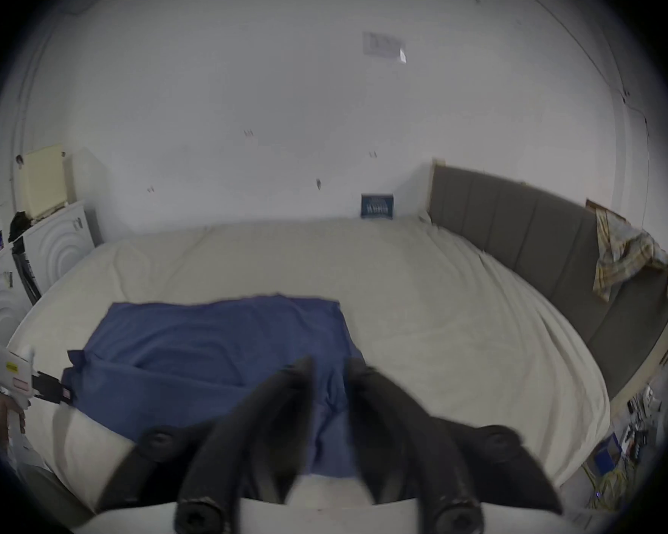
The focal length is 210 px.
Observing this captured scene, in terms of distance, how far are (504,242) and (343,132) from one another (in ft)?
2.76

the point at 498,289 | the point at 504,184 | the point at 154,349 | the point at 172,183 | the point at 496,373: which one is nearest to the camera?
the point at 496,373

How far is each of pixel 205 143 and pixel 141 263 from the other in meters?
0.66

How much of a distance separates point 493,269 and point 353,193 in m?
0.76

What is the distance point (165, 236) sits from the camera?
0.86 metres

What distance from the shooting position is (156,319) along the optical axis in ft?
1.24

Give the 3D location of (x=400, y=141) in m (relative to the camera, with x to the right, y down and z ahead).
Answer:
(0.347, -0.648, 0.953)

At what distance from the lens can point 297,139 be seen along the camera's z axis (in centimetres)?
90.4

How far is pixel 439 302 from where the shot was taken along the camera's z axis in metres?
0.45

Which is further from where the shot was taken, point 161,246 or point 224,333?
point 161,246

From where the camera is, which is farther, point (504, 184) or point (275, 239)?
point (275, 239)

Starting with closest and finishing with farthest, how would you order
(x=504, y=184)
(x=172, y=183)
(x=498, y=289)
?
(x=498, y=289) → (x=504, y=184) → (x=172, y=183)

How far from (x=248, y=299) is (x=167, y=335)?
20.1cm

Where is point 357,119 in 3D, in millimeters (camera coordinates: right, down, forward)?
(119, -720, 885)

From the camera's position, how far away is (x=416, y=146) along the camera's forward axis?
969mm

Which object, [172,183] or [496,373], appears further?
[172,183]

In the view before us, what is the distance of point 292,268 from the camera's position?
23.72 inches

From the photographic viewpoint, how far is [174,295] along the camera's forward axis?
464 millimetres

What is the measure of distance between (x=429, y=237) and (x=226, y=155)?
101.2cm

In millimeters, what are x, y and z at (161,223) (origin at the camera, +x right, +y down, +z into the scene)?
(-1016, -260, 981)

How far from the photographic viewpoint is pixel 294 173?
98.3 centimetres

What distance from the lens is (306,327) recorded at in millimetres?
385

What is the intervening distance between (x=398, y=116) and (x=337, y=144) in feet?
1.18
